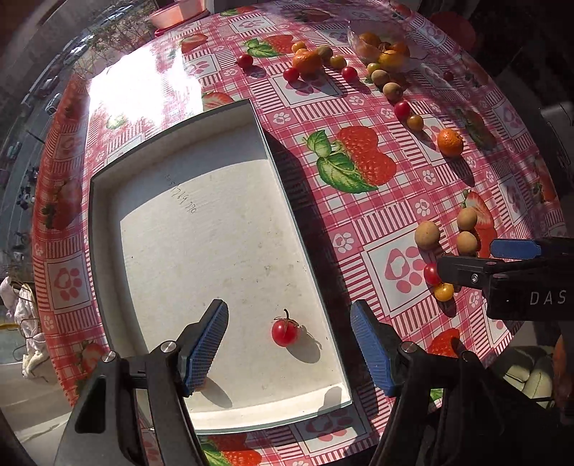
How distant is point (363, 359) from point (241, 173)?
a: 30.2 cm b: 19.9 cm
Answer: b
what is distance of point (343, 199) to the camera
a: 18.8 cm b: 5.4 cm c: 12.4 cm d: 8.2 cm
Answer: a
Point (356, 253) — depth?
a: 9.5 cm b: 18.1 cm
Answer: b
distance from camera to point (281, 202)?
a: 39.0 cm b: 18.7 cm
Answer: b
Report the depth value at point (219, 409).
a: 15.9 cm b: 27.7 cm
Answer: a
